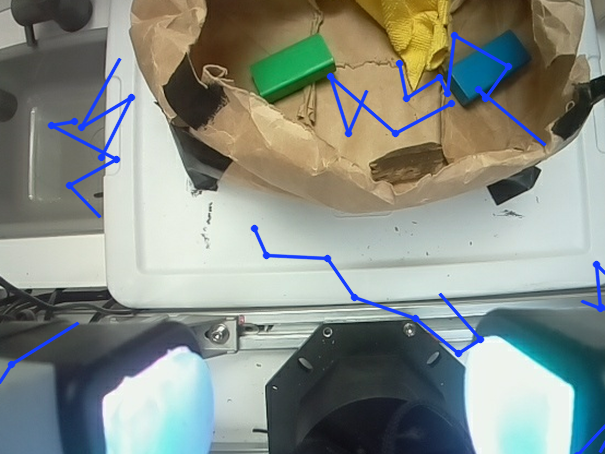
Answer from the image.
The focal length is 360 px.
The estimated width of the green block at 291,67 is 33 mm.
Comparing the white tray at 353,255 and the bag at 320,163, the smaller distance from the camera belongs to the bag.
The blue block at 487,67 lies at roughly 266 mm from the camera.
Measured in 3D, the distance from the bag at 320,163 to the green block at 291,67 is 141 mm.
